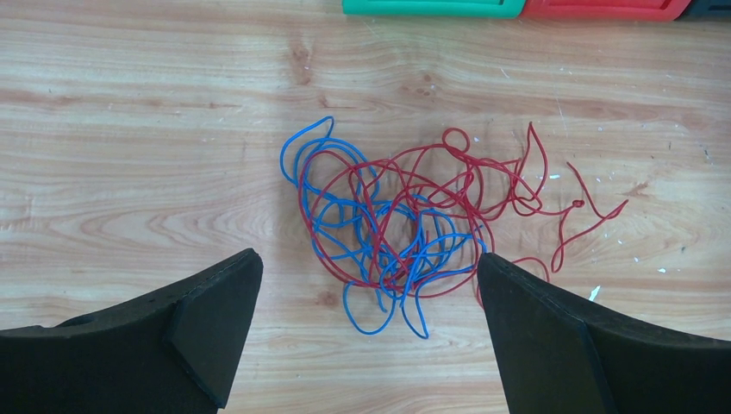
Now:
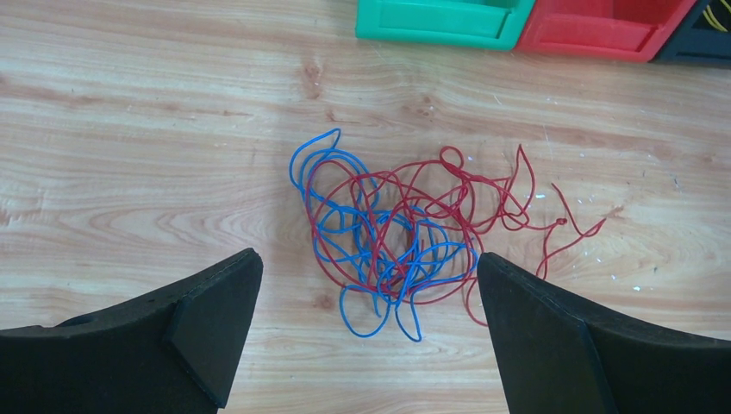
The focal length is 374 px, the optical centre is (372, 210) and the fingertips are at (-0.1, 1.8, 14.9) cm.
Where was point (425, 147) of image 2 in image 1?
[427, 129]
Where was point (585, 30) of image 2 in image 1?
out of view
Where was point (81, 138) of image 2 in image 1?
[64, 141]
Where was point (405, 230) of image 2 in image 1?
[409, 220]
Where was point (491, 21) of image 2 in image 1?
out of view
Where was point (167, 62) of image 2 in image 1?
[146, 54]
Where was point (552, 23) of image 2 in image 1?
out of view
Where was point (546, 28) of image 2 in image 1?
out of view
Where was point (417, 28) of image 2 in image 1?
out of view
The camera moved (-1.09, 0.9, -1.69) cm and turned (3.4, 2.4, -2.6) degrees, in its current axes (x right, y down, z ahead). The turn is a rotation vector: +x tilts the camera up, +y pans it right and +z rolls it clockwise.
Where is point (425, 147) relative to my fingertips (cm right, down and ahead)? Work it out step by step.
In image 1: (427, 129)
Lens distortion: small
With the camera's turn undone = (427, 129) rotated by (-3.4, -2.4, 2.6) degrees = (414, 155)
Parallax in x = 414 − 425 = -11 px
Pixels from centre = 414 − 372 = 42 px
Depth = (focal length × move right − pixels from centre × move ahead) / parallax = (374 × (-1.09) − 42 × (-1.69)) / (-11) = (-407.66 − (-70.98)) / (-11) = -336.68 / (-11) = 30.6 cm
Right of the camera = (x − centre x) × depth / focal length = (425 − 372) × 30.6 / 374 = 4.3 cm
Down from the camera = (y − centre y) × depth / focal length = (147 − 210) × 30.6 / 374 = -5.2 cm
Offset = (right, down, depth) − fingertips = (4.3, -5.2, 30.6) − (-0.1, 1.8, 14.9) = (4.4, -7.0, 15.7) cm
Would the fingertips close on that exact spot? no
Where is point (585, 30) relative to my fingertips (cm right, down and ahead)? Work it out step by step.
In image 1: out of view, so can't triangulate
Depth ≈ 27.4 cm
Right of the camera ≈ 15.9 cm
Down from the camera ≈ -13.4 cm
Offset = (right, down, depth) − fingertips = (15.9, -13.4, 27.4) − (-0.1, 1.8, 14.9) = (16.0, -15.2, 12.5) cm
Would the fingertips close on that exact spot? no
